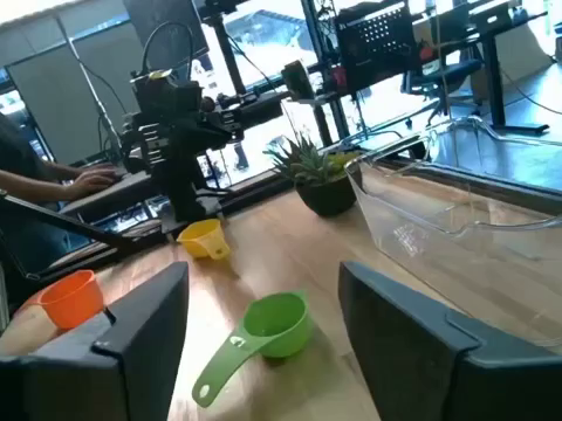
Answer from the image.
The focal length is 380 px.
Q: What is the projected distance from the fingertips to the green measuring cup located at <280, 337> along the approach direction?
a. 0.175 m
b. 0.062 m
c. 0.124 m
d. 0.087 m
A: a. 0.175 m
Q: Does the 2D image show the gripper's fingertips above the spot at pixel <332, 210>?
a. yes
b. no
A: b. no
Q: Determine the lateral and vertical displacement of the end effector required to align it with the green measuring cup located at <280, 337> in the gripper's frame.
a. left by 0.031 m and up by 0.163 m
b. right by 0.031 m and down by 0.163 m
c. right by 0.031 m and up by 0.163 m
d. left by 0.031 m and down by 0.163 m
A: b. right by 0.031 m and down by 0.163 m
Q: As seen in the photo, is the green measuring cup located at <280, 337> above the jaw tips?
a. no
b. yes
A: a. no
